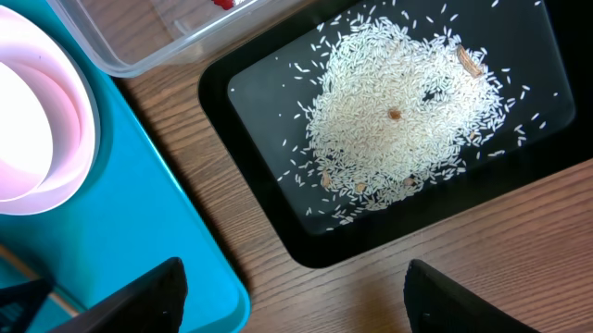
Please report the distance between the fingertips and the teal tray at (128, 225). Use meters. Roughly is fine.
Estimated at 0.27 m.
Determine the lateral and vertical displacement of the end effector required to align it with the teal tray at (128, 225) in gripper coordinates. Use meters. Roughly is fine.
To line the gripper up with the teal tray at (128, 225) in its own frame, it should move 0.17 m to the left and 0.11 m down.
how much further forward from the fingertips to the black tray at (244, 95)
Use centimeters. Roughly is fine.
Approximately 19 cm.
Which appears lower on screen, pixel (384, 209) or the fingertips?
In the image, the fingertips appear lower than pixel (384, 209).
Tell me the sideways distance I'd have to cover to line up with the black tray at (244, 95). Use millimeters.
44 mm to the left to line up with the black tray at (244, 95).
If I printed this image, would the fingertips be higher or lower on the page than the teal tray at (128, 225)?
In the image, the fingertips appear lower than the teal tray at (128, 225).
